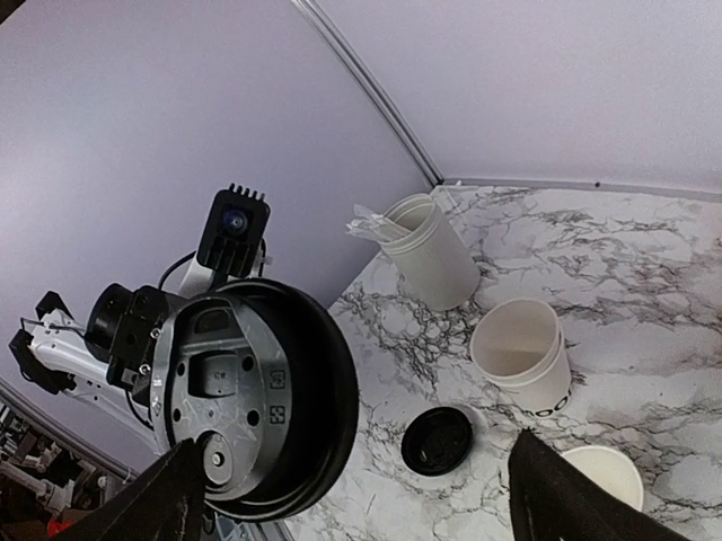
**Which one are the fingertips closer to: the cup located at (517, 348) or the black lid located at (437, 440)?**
the cup

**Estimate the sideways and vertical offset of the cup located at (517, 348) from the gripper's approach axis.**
165 mm to the right, then 143 mm down

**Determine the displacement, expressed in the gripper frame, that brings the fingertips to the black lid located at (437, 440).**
104 mm to the right, then 292 mm down, then 237 mm forward

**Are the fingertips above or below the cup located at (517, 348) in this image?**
below

